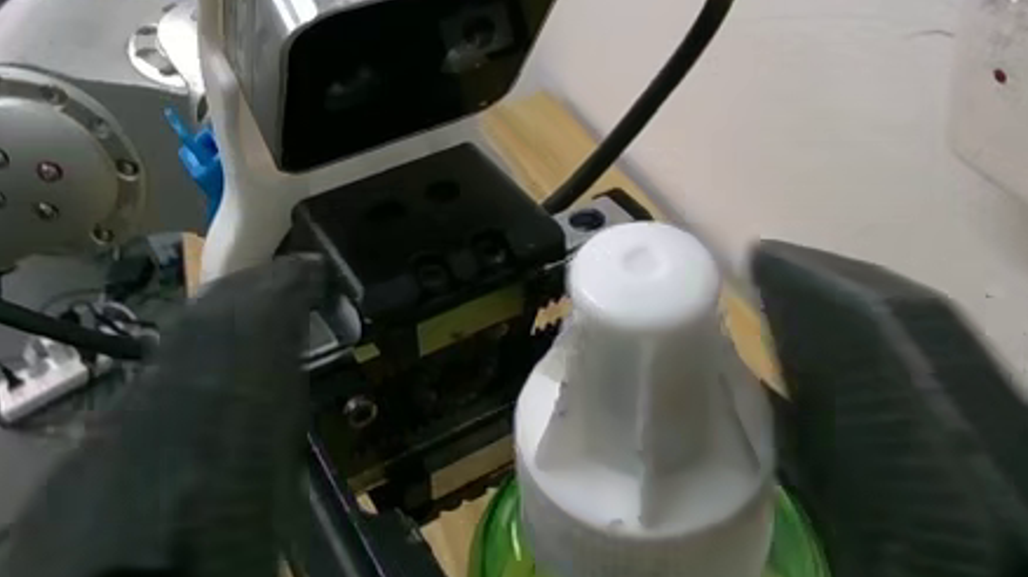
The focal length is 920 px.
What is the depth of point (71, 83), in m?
0.207
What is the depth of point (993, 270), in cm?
31.2
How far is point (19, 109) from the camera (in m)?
0.207
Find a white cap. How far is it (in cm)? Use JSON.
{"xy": [644, 421], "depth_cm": 8.8}
